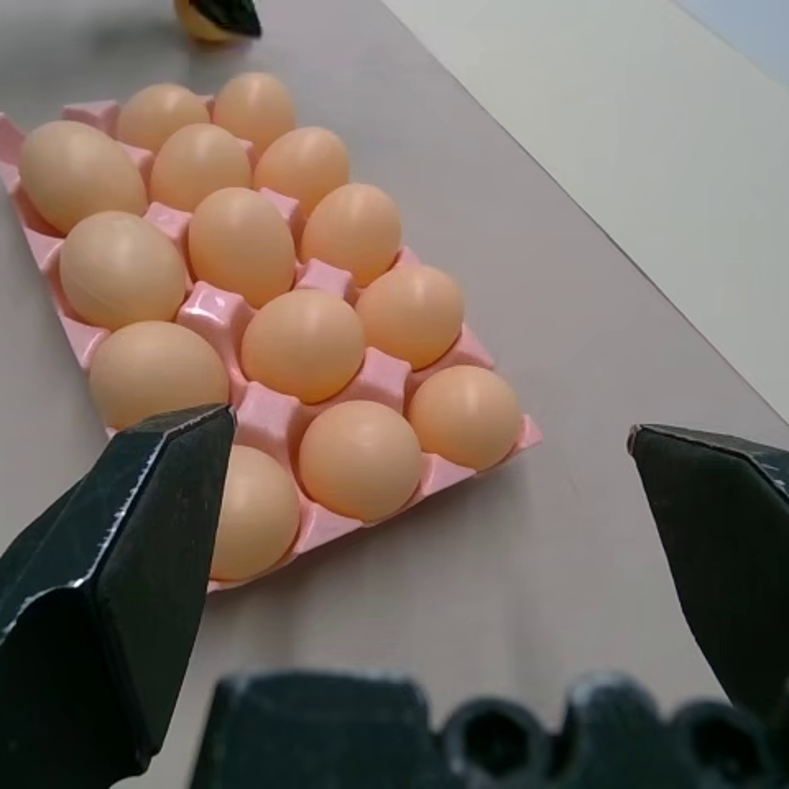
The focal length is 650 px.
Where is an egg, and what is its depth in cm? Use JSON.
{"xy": [76, 173], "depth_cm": 23.7}
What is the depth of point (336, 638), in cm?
20.0
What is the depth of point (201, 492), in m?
0.09
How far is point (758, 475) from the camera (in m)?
0.07
